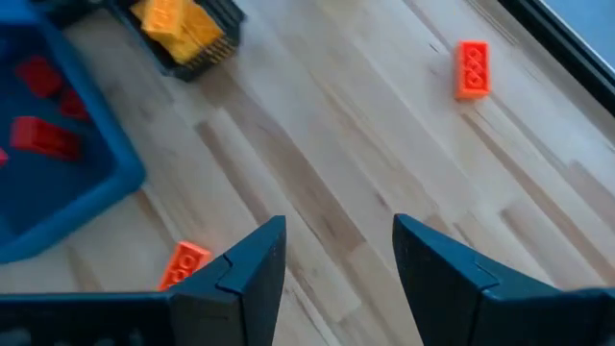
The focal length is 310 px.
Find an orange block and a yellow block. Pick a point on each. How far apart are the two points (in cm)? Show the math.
Orange block: pixel (473, 86), depth ≈ 35.8 cm
Yellow block: pixel (167, 17), depth ≈ 35.7 cm
Difference across the image ≈ 36.1 cm
Depth difference = 35.8 − 35.7 = 0.1 cm
Distance = √(difference across the image² + depth difference²) = √(36.1² + 0.1²) = 36.1 cm
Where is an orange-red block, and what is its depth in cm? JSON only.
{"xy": [36, 135], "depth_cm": 31.6}
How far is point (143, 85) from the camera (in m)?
0.39
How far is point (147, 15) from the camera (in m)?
0.35
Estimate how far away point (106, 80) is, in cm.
39.5
